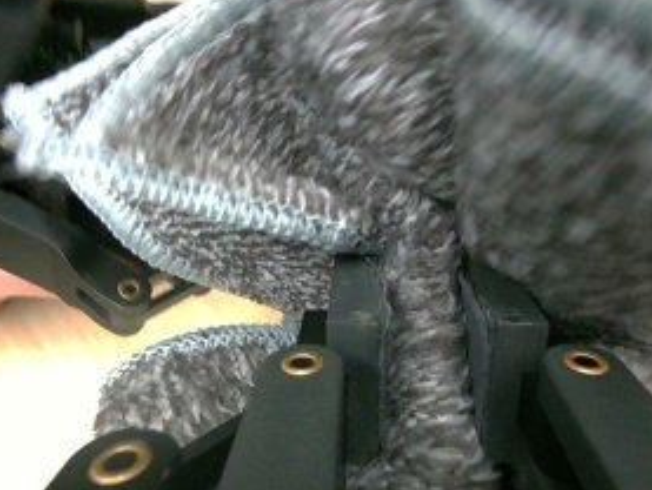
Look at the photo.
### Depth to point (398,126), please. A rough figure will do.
around 9 cm

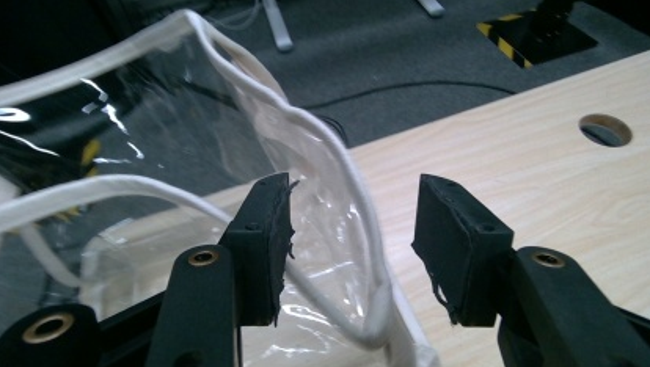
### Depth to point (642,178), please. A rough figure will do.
around 33 cm

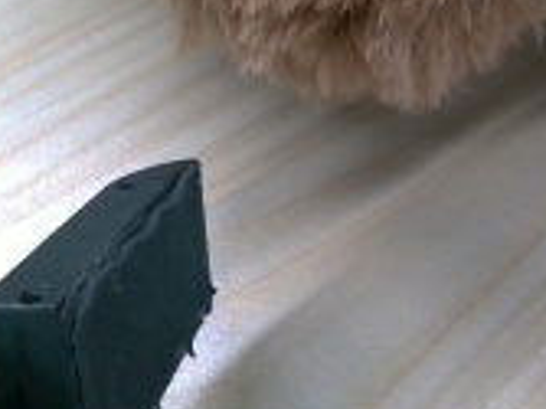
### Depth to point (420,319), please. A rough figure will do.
around 12 cm

